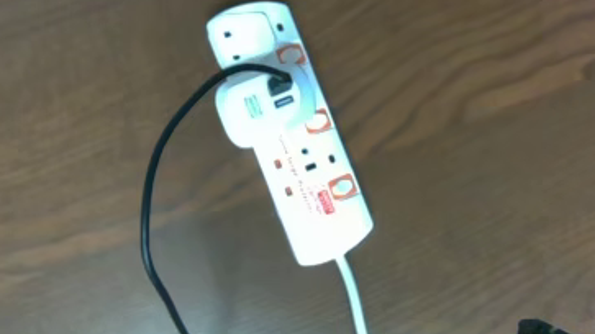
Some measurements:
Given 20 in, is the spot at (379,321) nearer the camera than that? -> Yes
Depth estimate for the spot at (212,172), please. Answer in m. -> 0.432 m
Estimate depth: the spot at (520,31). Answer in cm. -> 46.2 cm
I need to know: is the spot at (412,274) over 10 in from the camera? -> Yes
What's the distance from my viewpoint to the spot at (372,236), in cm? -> 44.2 cm
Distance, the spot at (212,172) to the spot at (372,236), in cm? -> 14.0 cm
